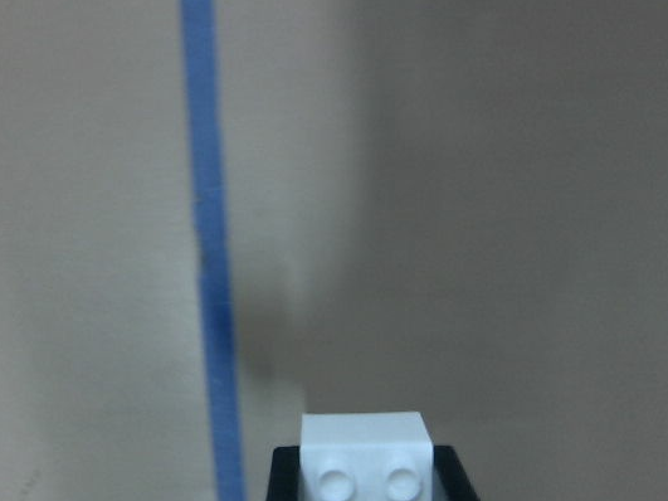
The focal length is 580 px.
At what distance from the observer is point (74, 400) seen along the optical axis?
0.220 meters

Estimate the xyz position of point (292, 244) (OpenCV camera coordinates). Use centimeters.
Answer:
(-1.5, -0.2, 21.4)

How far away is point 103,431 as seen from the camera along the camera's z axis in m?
0.221

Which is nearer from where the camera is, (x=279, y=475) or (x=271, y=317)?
(x=279, y=475)

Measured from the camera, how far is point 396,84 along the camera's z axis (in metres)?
0.210

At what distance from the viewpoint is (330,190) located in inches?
8.38

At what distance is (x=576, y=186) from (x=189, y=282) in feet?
0.477

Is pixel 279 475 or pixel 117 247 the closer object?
pixel 279 475

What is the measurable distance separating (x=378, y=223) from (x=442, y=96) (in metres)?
0.050

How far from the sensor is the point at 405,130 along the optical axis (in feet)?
0.693

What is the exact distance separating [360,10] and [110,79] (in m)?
0.092

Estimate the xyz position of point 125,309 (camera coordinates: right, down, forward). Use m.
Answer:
(-0.078, 0.022, 0.216)

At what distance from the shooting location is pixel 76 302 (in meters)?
0.216

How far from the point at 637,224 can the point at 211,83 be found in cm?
16.1

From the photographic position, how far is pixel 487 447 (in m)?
0.224

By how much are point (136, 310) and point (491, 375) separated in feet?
0.446

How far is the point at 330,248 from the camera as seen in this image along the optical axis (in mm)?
215

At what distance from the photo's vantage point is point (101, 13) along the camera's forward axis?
0.205 metres

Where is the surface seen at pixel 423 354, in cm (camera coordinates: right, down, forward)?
(3.4, 3.9, 22.0)

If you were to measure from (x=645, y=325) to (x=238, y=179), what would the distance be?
0.526ft
